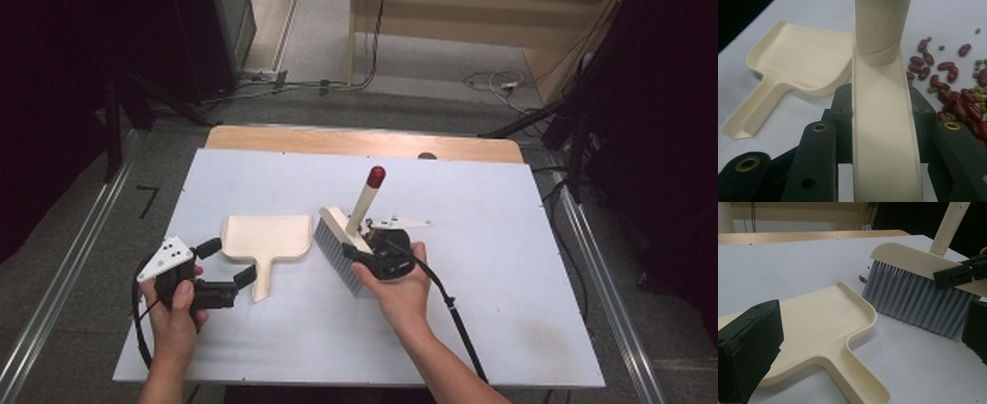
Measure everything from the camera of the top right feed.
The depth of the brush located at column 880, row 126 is 3.0 inches.
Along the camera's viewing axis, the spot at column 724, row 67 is 12.4 inches out.
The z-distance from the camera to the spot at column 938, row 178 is 2.8 inches.
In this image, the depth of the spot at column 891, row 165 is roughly 2.7 inches.
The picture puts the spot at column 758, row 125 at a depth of 8.4 inches.
